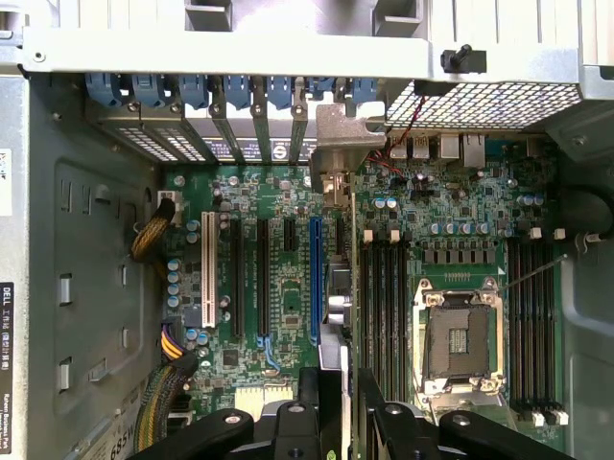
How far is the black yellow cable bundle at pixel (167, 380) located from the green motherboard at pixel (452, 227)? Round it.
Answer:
Approximately 23 centimetres.
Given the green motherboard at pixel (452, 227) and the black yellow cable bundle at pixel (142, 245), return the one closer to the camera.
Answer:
The black yellow cable bundle, by the look of it.
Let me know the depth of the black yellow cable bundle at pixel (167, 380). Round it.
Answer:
That's 22 centimetres.
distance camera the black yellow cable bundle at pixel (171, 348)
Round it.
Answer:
Approximately 25 centimetres.
